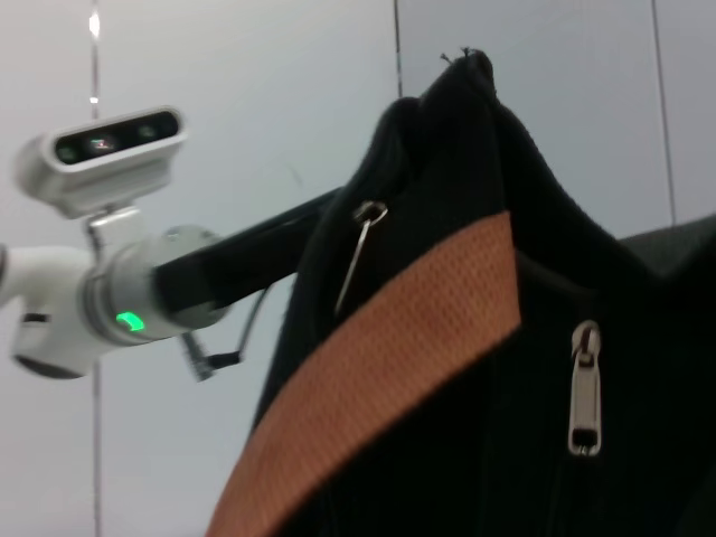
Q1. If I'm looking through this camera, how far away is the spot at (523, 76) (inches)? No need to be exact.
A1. roughly 32 in

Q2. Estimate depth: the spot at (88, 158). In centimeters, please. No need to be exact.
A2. roughly 35 cm

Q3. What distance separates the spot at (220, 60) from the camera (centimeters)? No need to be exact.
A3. roughly 87 cm

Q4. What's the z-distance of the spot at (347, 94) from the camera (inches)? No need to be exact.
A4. roughly 38 in

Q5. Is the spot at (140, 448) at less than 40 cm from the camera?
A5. no

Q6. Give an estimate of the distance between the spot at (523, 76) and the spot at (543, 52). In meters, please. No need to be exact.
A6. roughly 0.04 m

